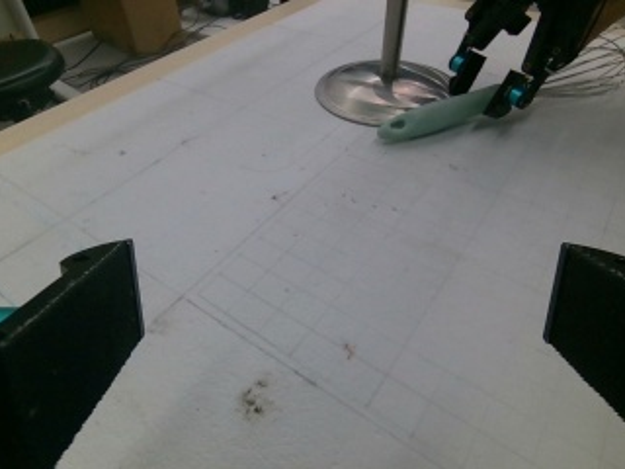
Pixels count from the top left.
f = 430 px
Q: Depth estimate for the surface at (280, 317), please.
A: Around 24.5 centimetres
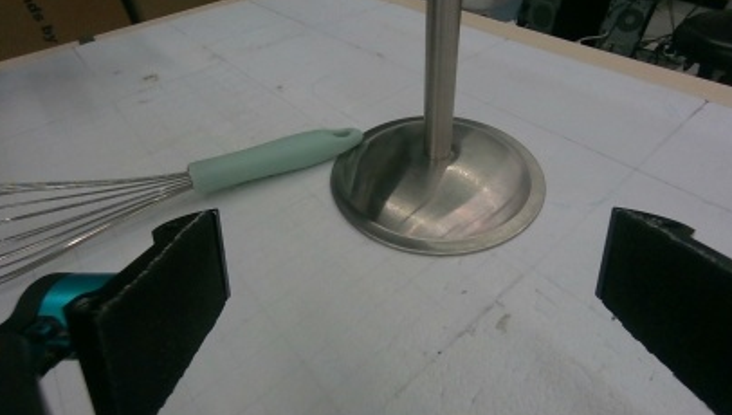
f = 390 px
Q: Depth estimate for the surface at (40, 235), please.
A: Around 26.0 centimetres
